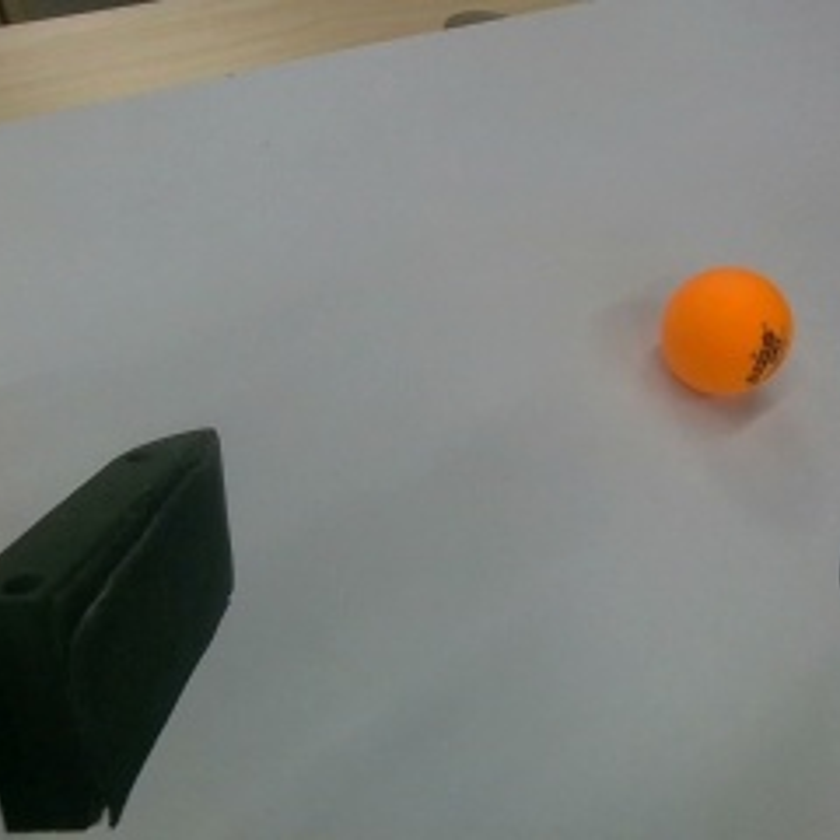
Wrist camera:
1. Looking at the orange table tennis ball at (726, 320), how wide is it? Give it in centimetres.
~3.7cm
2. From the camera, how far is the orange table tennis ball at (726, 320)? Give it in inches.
~8.8in
